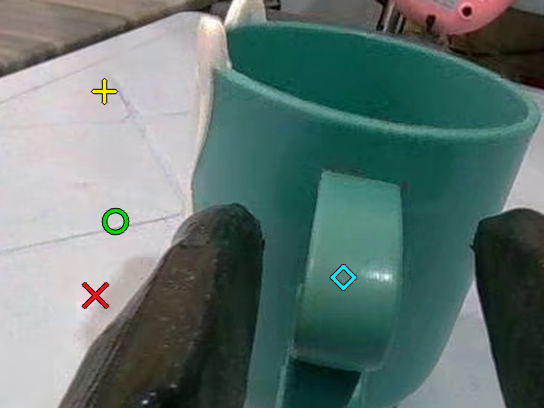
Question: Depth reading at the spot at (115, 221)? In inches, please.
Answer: The z-distance from the camera to the spot at (115, 221) is 9.1 inches.

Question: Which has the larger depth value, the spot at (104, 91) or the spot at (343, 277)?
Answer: Of the spot at (104, 91) and the spot at (343, 277), the one sitting further away is the spot at (104, 91).

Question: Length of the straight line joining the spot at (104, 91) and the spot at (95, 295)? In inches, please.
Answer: The direct distance between the spot at (104, 91) and the spot at (95, 295) works out to 7.9 inches.

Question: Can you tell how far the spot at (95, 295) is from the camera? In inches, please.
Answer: The z-distance from the camera to the spot at (95, 295) is 7.5 inches.

